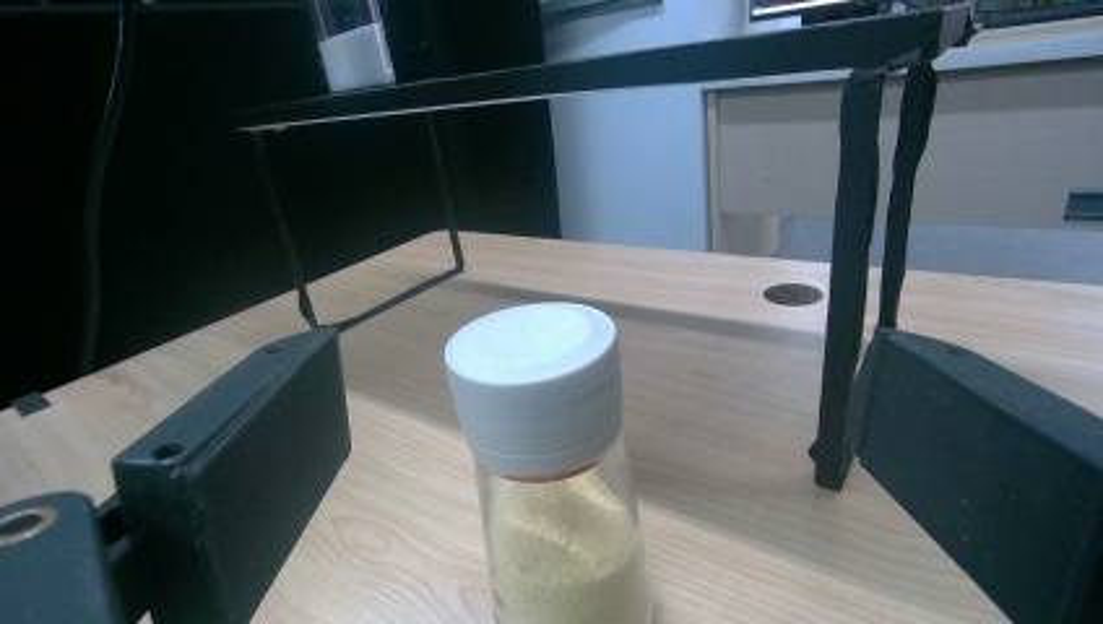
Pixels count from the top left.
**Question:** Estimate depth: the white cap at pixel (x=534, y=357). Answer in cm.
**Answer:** Approximately 20.5 cm

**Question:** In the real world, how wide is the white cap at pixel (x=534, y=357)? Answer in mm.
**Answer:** Approximately 62 mm

